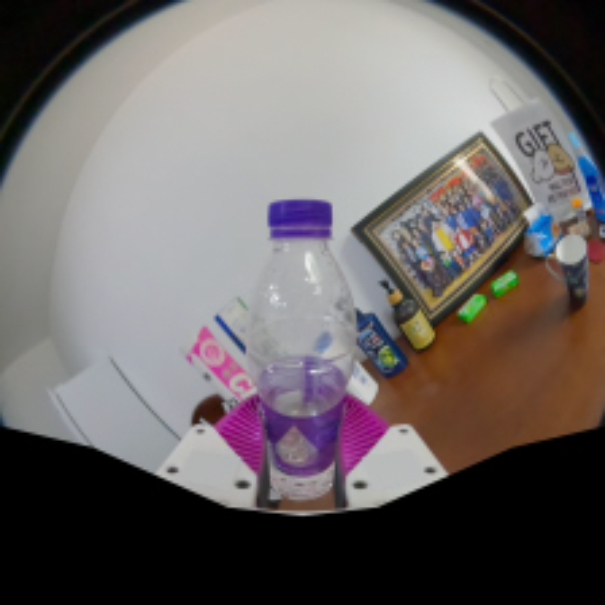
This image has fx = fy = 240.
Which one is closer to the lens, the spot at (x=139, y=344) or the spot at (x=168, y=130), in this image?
spot at (x=168, y=130)

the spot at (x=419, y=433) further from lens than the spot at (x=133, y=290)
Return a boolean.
False

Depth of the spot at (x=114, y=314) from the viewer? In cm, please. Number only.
84.6

